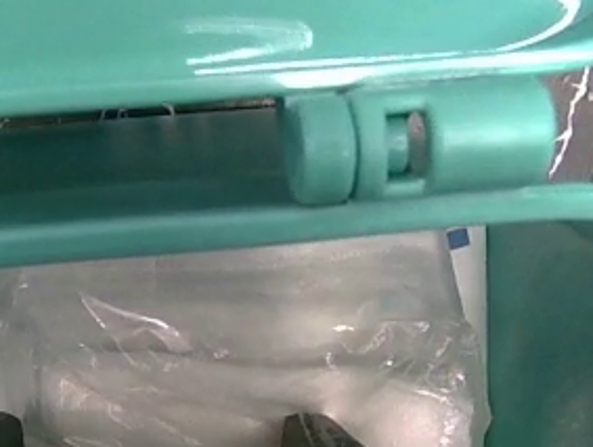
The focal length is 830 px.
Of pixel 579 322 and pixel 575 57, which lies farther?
pixel 579 322

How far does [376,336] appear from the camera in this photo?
0.449 feet

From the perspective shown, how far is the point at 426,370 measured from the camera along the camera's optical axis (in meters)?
0.138

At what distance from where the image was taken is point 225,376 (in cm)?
13.7

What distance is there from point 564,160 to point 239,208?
0.496 ft

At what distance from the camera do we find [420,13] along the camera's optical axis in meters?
0.077

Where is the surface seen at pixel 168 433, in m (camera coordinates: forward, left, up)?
(0.139, 0.022, -0.036)

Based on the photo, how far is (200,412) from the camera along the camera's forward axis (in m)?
0.138

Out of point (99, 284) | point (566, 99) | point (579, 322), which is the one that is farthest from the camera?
point (566, 99)

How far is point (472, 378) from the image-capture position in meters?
0.139

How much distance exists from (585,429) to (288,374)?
4.8cm

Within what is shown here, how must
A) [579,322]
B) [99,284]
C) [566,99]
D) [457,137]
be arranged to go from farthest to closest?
[566,99] > [99,284] > [579,322] > [457,137]

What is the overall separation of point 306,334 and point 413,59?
7.0cm

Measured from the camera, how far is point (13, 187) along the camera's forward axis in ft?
0.234

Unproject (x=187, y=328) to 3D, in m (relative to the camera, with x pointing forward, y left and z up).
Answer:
(0.136, 0.018, -0.017)

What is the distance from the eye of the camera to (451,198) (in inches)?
2.66

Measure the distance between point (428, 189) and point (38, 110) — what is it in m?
0.033

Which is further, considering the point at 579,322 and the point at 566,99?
the point at 566,99

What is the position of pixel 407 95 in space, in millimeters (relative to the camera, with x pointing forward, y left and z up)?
(64, -8, 9)

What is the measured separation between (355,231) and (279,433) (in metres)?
0.083

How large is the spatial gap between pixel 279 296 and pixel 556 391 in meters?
0.045

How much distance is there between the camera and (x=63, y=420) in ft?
0.446

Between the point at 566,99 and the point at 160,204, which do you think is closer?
the point at 160,204
